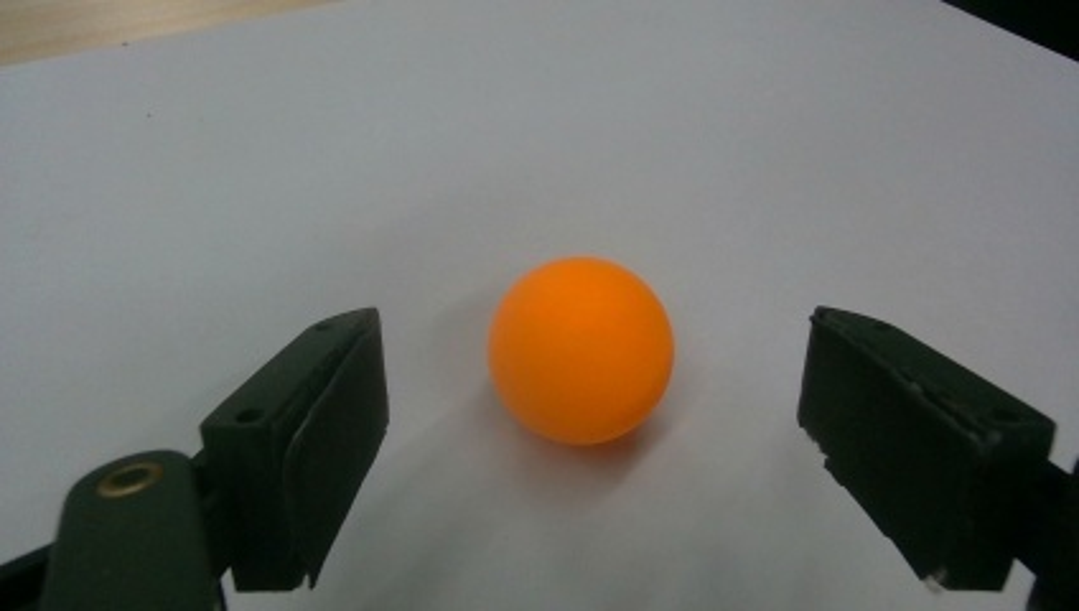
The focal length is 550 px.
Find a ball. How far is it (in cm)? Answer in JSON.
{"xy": [581, 350], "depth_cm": 10.5}
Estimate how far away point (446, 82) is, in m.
0.211
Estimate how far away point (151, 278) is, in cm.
14.1
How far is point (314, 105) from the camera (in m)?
0.192
